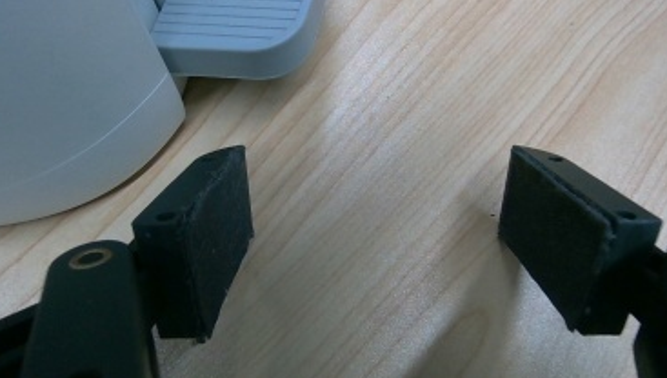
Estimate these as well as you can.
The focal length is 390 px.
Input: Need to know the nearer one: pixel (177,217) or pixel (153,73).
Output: Pixel (177,217).
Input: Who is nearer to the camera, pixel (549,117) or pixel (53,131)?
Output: Pixel (53,131).
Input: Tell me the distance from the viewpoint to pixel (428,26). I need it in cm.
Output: 13.4 centimetres.
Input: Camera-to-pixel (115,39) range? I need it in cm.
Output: 7.9 centimetres.
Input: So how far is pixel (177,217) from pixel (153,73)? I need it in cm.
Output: 4.4 centimetres.
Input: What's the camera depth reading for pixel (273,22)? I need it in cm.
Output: 9.4 centimetres.
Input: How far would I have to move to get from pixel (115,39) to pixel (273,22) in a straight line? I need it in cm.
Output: 3.4 centimetres.
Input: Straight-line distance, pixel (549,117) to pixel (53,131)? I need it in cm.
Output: 12.9 centimetres.
